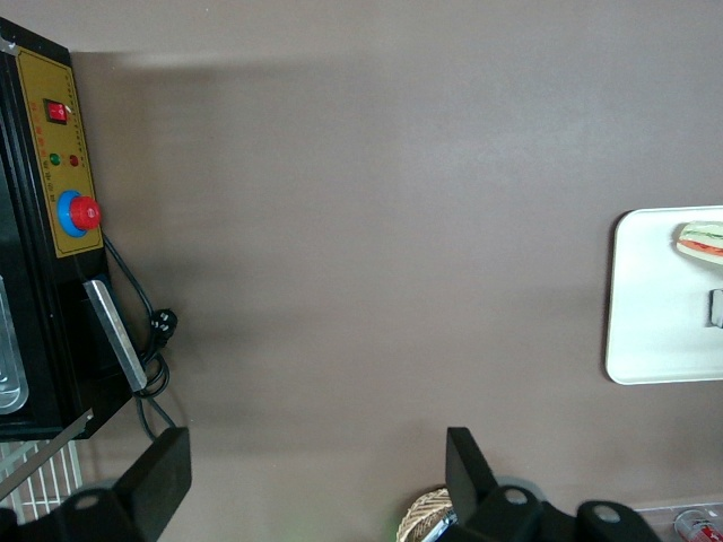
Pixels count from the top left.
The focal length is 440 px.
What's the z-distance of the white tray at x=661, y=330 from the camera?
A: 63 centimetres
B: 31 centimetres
A
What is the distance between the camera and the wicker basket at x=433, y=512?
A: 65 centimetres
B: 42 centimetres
A
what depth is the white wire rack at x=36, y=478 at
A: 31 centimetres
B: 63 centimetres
B
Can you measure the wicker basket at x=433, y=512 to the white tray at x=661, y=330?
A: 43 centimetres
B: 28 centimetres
A
